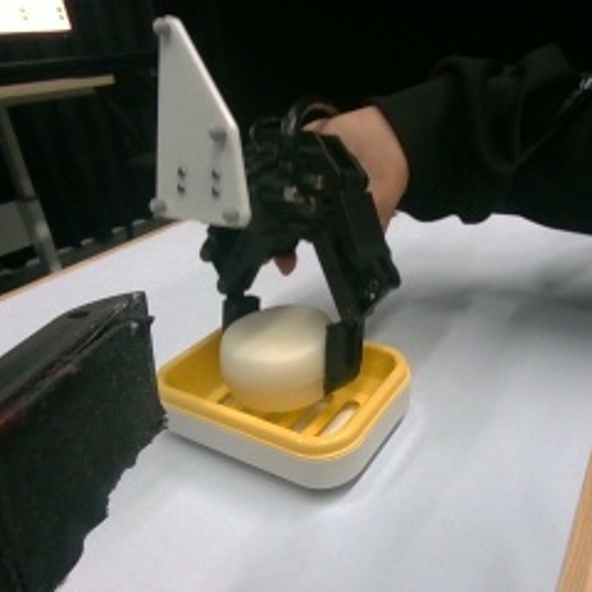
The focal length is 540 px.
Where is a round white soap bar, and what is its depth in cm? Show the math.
Position in the image: (270, 349)
Edge pixels: (220, 358), (324, 358)
Apparent span = 324 − 220 = 104 px
Actual span ≈ 5.5 cm
Distance from the camera = focal length × actual span / apparent span = 540 × 5.5 / 104 = 28.6 cm
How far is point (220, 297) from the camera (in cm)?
47.1
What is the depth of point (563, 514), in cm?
24.4
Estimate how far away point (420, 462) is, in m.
0.279
